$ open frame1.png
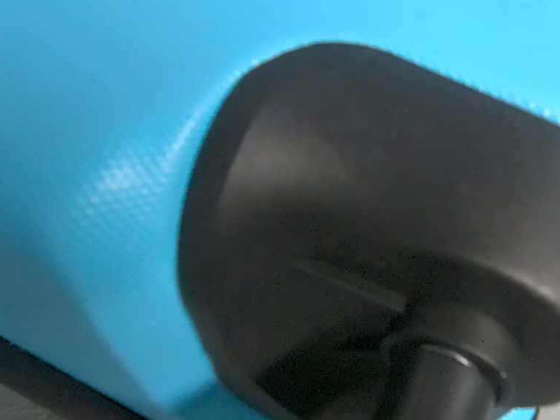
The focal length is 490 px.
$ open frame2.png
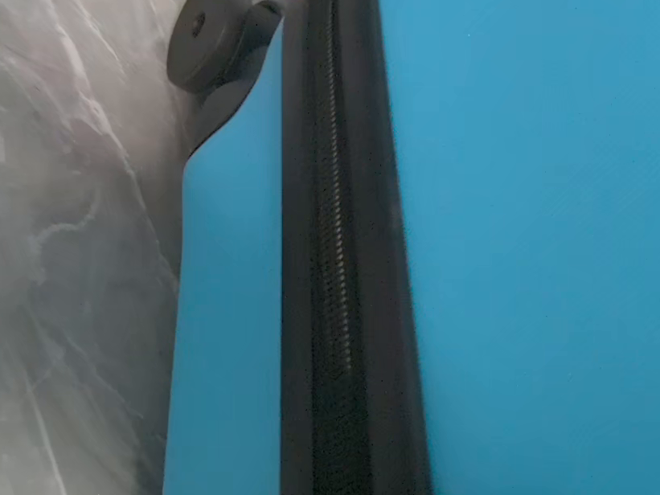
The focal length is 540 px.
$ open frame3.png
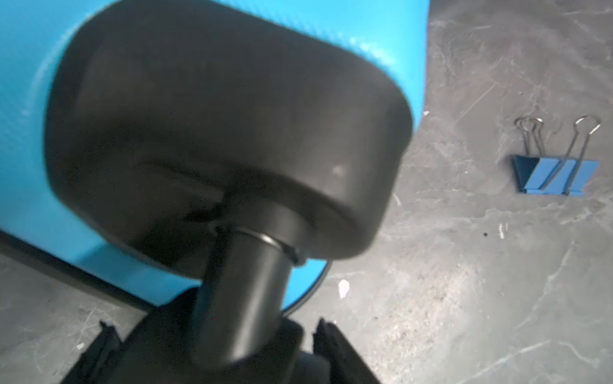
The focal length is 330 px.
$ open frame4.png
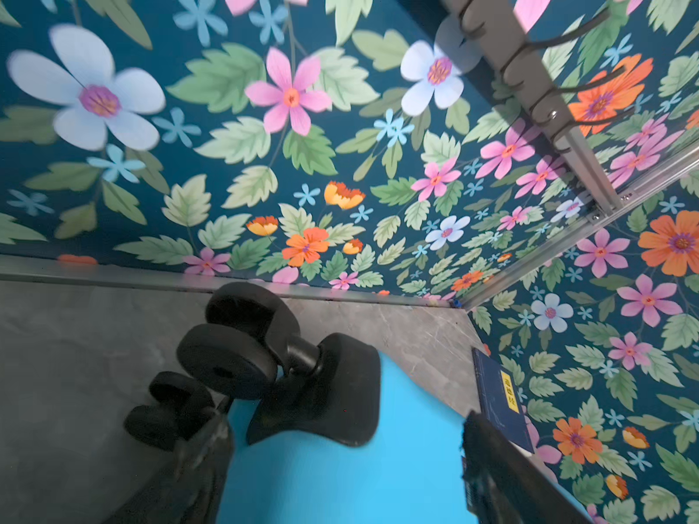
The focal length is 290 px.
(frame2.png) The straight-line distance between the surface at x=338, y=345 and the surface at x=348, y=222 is 28 mm.
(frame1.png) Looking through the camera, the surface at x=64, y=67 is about 85 mm away.
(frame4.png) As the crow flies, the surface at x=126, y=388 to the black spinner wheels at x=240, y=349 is 215 mm.
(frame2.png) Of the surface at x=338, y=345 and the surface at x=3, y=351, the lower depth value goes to the surface at x=338, y=345.
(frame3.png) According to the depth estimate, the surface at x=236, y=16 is 63 mm from the camera.
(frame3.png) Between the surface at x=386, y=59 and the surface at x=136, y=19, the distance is 51 mm.
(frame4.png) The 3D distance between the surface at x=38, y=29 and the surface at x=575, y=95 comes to 527 mm.
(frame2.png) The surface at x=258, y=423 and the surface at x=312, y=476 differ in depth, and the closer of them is the surface at x=312, y=476.
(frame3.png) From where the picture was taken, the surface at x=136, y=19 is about 60 mm away.
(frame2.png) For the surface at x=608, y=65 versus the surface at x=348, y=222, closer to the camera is the surface at x=608, y=65.
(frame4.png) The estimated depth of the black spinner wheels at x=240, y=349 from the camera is 156 mm.
